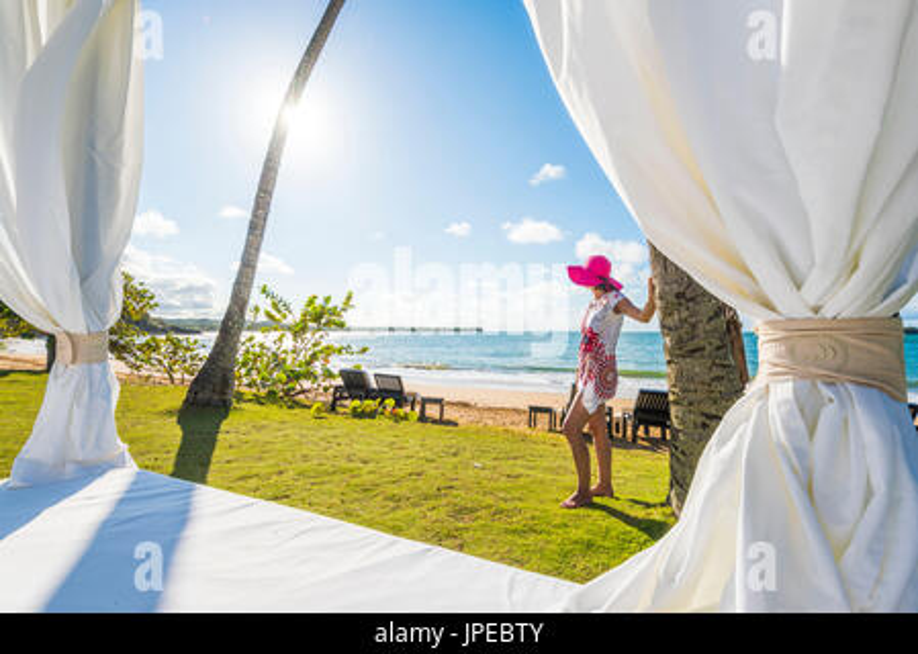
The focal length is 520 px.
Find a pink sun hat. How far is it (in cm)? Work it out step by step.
Location: (593, 272)
Edge pixels: (569, 270), (620, 285)
Size in pixels = sqrt((620 - 569)**2 + (285 - 270)**2) = 53 px
Actual size ~ 36.7 cm
Depth = focal length * actual size / size in pixels = 520 * 36.7 / 53 = 360.1 cm
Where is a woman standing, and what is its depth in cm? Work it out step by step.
Location: (598, 372)
Edge pixels: (581, 505), (608, 260)
Size in pixels = sqrt((608 - 581)**2 + (505 - 260)**2) = 246 px
Actual size ~ 166.7 cm
Depth = focal length * actual size / size in pixels = 520 * 166.7 / 246 = 352.4 cm
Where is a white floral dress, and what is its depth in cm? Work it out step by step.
Location: (600, 352)
Edge pixels: (591, 413), (608, 293)
Size in pixels = sqrt((608 - 591)**2 + (413 - 293)**2) = 121 px
Actual size ~ 82.3 cm
Depth = focal length * actual size / size in pixels = 520 * 82.3 / 121 = 353.7 cm
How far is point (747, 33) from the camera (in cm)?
163.9
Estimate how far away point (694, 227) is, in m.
1.729
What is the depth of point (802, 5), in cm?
151.5
